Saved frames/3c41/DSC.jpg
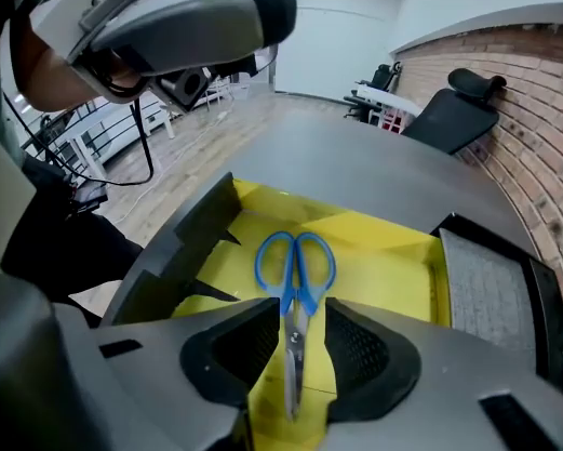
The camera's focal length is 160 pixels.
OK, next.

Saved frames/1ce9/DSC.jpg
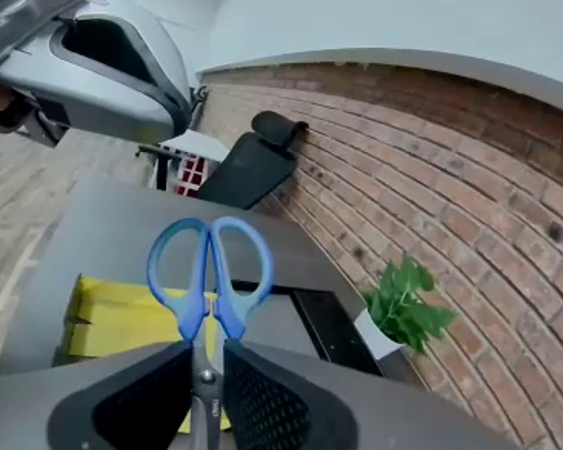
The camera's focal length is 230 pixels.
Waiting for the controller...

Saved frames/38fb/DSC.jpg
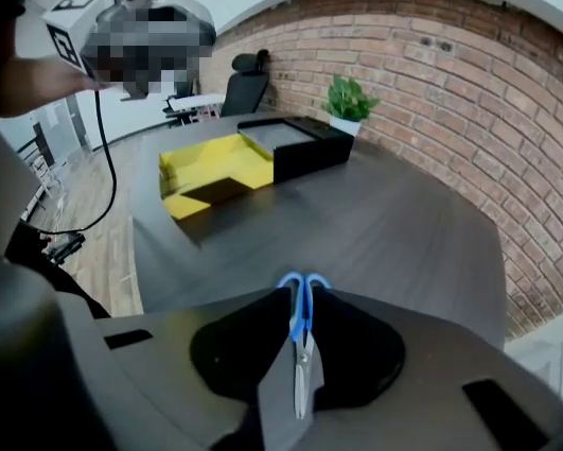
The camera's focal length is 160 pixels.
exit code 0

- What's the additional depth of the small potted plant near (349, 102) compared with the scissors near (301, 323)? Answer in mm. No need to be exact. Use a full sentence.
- Along the optical axis, the small potted plant near (349, 102) is offset behind the scissors near (301, 323) by 189 millimeters.
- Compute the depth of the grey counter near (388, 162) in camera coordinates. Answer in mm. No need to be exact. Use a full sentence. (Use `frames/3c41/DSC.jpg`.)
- The grey counter near (388, 162) sits 266 millimeters from the camera.
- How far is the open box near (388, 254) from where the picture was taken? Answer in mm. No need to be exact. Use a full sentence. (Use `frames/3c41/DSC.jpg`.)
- Relative to the camera, the open box near (388, 254) sits at a depth of 145 millimeters.
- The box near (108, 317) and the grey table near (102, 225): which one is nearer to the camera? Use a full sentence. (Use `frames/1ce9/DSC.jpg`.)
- Comparing the box near (108, 317) with the grey table near (102, 225), the nearer to the camera is the box.
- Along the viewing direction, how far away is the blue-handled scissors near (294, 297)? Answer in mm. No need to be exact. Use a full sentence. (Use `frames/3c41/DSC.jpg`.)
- In camera coordinates, the blue-handled scissors near (294, 297) has a depth of 131 millimeters.
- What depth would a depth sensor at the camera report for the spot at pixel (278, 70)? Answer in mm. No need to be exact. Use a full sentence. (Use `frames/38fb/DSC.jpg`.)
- Looking through the camera, the spot at pixel (278, 70) is about 699 millimeters away.
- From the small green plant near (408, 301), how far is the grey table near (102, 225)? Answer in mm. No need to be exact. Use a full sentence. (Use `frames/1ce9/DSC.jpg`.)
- Between the small green plant near (408, 301) and the grey table near (102, 225), the distance is 583 millimeters.
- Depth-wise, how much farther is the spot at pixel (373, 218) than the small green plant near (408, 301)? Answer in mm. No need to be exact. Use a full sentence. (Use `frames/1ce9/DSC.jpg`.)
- Relative to the small green plant near (408, 301), the spot at pixel (373, 218) is further back by 324 millimeters.
